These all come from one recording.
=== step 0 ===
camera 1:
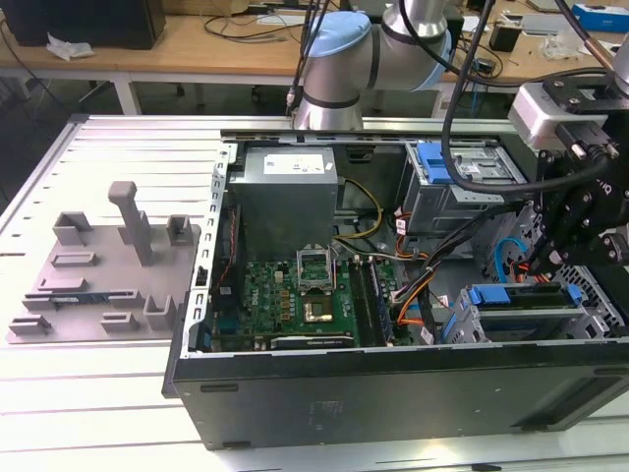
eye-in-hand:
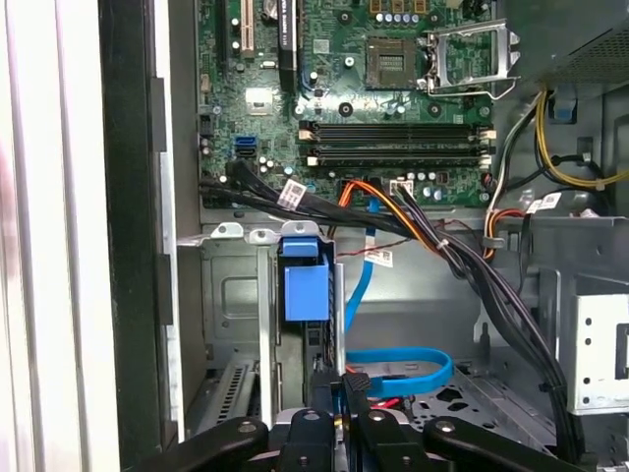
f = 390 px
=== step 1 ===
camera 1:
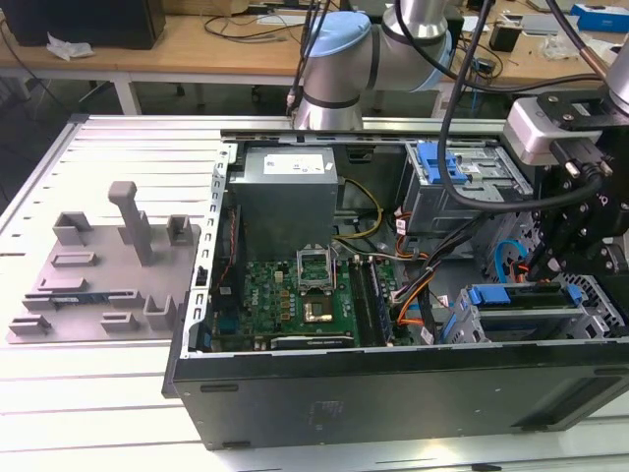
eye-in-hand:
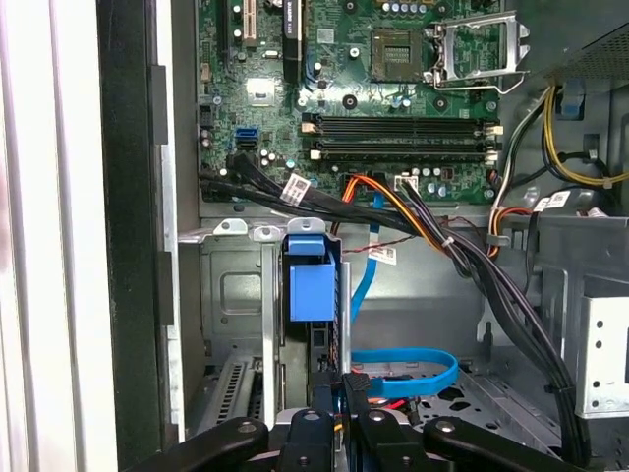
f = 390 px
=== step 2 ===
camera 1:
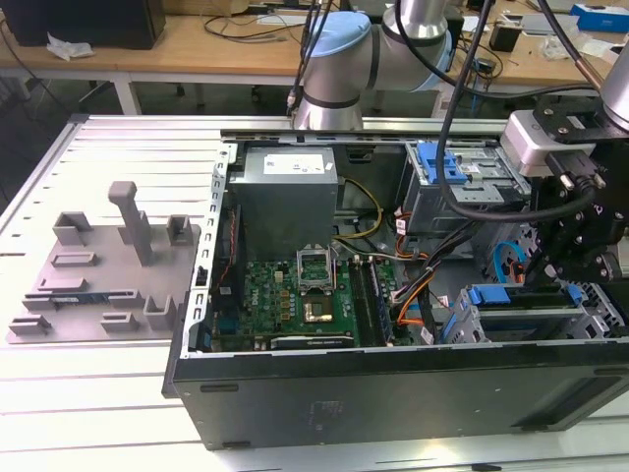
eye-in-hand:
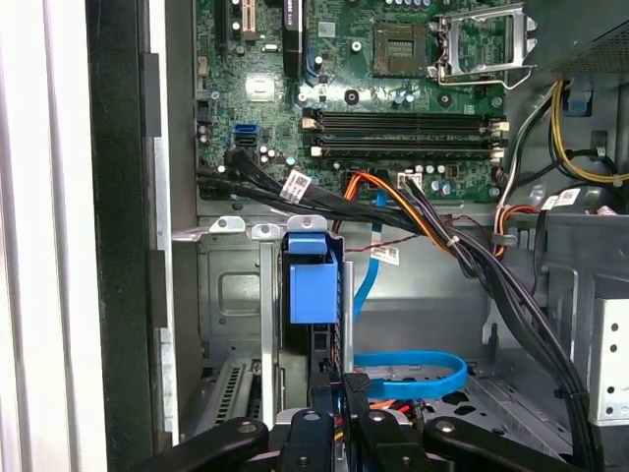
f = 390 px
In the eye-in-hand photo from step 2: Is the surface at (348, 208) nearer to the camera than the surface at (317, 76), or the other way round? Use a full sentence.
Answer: Looking at the surface at (317, 76) and the surface at (348, 208), the camera sits closer to the surface at (348, 208).
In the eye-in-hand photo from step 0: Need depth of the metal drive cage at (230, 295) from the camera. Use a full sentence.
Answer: Relative to the camera, the metal drive cage at (230, 295) sits at a depth of 340 mm.
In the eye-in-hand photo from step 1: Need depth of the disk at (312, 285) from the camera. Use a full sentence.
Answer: The picture puts the disk at (312, 285) at a depth of 181 mm.
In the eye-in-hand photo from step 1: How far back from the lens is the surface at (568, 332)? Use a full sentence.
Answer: The surface at (568, 332) sits 244 mm from the camera.
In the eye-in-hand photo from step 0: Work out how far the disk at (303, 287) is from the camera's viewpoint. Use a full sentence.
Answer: The camera is separated from the disk at (303, 287) by 187 mm.
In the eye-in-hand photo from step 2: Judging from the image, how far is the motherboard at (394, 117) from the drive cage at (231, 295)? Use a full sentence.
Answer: The vector from the motherboard at (394, 117) to the drive cage at (231, 295) has a length of 194 mm.
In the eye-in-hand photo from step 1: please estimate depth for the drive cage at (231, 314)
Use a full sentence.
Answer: From the lens, the drive cage at (231, 314) is about 334 mm away.
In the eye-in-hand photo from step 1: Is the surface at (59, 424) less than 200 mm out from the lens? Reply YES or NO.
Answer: NO
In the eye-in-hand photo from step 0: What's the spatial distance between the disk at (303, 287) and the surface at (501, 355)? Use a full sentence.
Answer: A string stretched from the disk at (303, 287) to the surface at (501, 355) would measure 228 mm.
